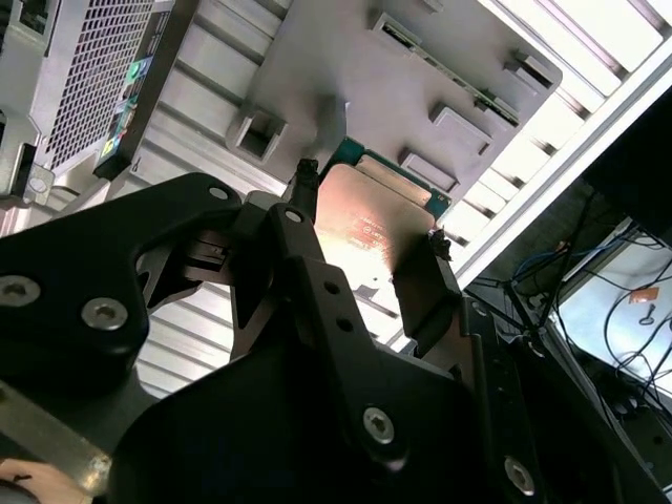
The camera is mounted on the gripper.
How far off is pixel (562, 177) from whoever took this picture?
Approx. 397 mm
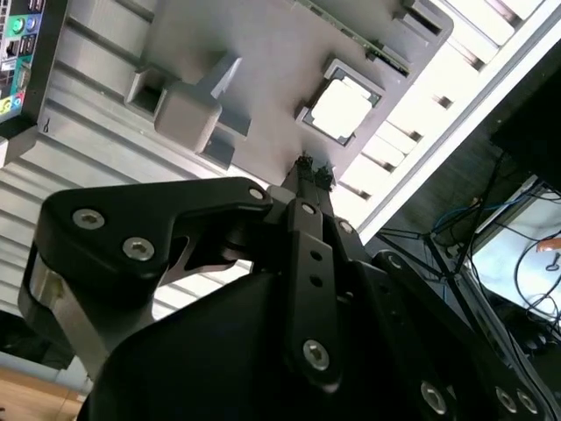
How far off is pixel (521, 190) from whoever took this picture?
Approx. 1058 mm
